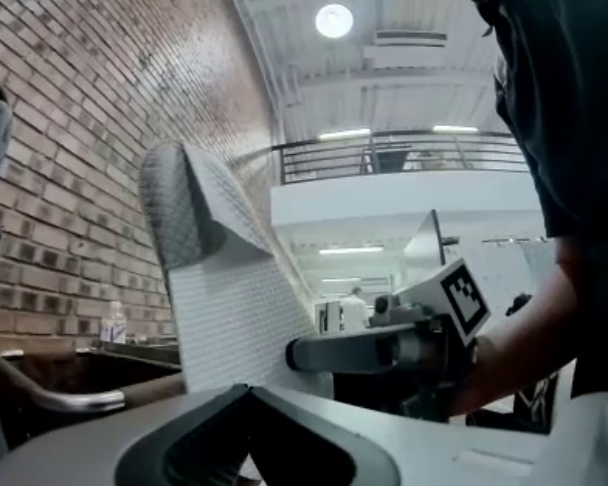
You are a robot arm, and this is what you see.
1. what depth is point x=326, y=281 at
19.0 ft
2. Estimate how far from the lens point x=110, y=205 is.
2.1 ft
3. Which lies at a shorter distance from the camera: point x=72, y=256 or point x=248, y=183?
point x=72, y=256
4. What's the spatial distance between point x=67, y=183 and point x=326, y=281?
18.4 ft
